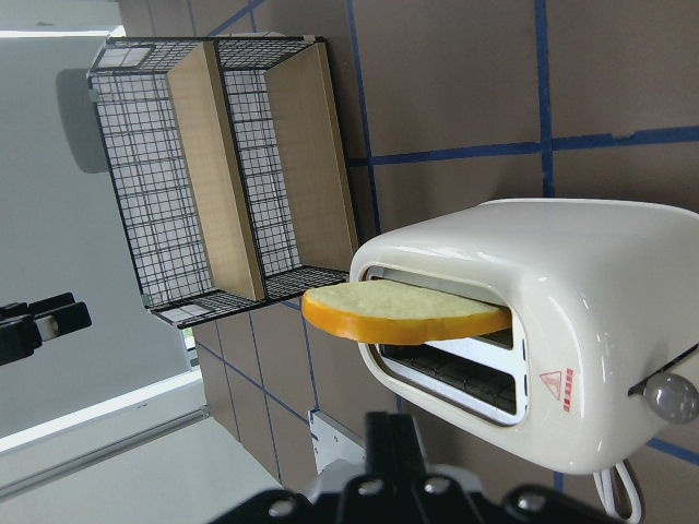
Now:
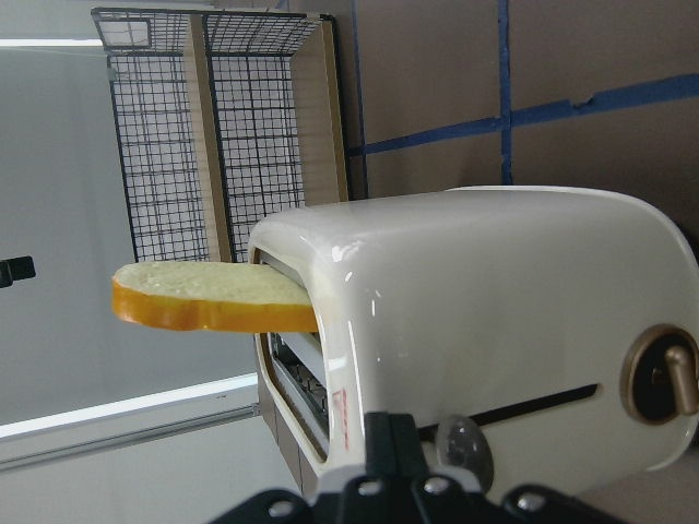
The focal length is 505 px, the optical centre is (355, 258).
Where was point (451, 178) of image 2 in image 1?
[485, 190]
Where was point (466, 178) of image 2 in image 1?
[503, 188]
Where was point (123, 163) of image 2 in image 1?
[116, 185]
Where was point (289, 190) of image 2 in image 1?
[274, 198]
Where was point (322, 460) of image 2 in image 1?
[503, 424]
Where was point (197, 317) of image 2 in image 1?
[426, 332]
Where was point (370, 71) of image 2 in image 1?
[380, 92]
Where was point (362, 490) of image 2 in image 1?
on the gripper
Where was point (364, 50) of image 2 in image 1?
[371, 73]
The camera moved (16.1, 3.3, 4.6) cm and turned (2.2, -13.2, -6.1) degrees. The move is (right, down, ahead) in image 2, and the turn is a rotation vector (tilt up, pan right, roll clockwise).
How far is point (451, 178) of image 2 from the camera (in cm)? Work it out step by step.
Same point in image 1: (485, 190)
Lens distortion: small
Corrected for the turn = (485, 190) rotated by (-2.2, 13.2, 6.1) degrees = (625, 226)
Disparity in x = 625 - 451 = 174 px
Pixels from centre = 625 - 355 = 270 px
Depth = (focal length * move right - pixels from centre * move ahead) / disparity = (505 * 16.1 - 270 * 4.6) / 174 = (8130.5 - 1242) / 174 = 6888.5 / 174 = 39.6 cm
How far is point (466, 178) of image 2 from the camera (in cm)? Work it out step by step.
Same point in image 1: (503, 188)
Lens distortion: small
Corrected for the turn = (503, 188) rotated by (-2.2, 13.2, 6.1) degrees = (646, 226)
Disparity in x = 646 - 466 = 180 px
Pixels from centre = 646 - 355 = 291 px
Depth = (focal length * move right - pixels from centre * move ahead) / disparity = (505 * 16.1 - 291 * 4.6) / 180 = (8130.5 - 1338.6) / 180 = 6791.9 / 180 = 37.7 cm
